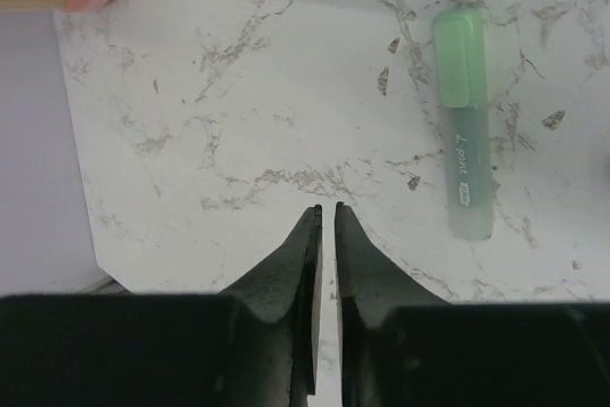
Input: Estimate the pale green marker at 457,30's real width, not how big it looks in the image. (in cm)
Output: It's about 2.3 cm across.
